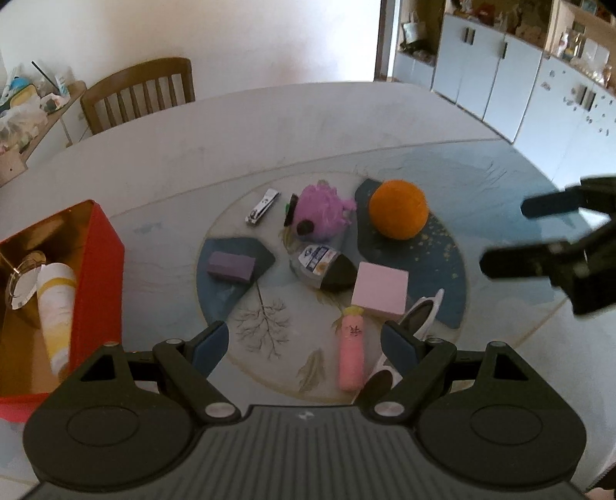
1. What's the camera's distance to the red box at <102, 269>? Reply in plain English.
Roughly 19.6 centimeters.
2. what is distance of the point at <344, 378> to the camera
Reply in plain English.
I'd say 18.0 centimeters.
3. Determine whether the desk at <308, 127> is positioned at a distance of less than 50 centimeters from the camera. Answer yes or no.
Yes.
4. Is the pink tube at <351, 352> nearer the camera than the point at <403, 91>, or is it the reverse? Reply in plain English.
The pink tube at <351, 352> is the nearer one.
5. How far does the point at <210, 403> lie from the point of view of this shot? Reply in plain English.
6.1 centimeters or so.
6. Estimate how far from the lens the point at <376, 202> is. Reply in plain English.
It's about 24.2 centimeters away.
